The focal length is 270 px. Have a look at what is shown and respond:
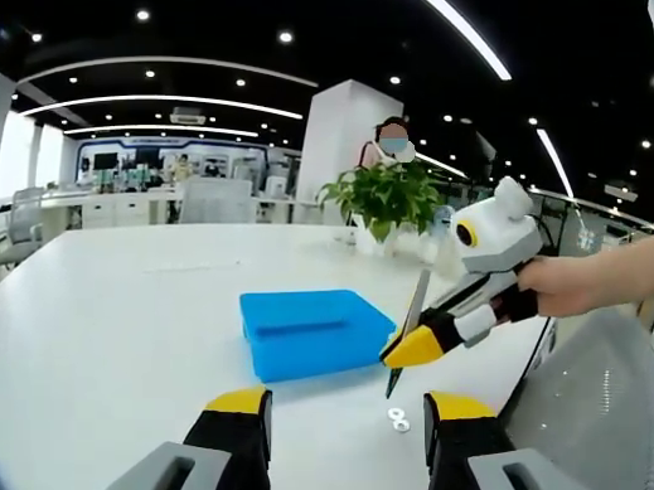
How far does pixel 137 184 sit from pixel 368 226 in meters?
5.01

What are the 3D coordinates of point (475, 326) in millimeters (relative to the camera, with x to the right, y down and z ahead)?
(117, 64, 179)

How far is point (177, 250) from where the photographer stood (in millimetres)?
664

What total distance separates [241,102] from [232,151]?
93.5 centimetres

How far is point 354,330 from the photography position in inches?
14.76

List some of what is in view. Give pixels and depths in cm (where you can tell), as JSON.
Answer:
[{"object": "loose washer", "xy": [400, 417], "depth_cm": 21.4}, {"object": "tweezers", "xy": [410, 314]}, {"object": "potted plant", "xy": [390, 197], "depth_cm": 75.3}]

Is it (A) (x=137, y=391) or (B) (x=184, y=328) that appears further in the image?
(B) (x=184, y=328)

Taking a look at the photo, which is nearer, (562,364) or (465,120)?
(562,364)

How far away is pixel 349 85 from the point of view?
9.384 ft

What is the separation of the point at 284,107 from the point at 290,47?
1.84 meters

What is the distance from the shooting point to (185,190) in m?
1.51

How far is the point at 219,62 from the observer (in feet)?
9.08

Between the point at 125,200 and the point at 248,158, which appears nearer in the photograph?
the point at 125,200

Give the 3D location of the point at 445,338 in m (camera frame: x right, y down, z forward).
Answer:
(0.093, 0.074, 0.187)

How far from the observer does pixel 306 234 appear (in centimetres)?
108.2

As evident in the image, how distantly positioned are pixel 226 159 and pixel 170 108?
1.59m

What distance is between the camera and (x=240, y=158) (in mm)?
4585

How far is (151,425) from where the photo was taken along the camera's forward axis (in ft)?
0.51
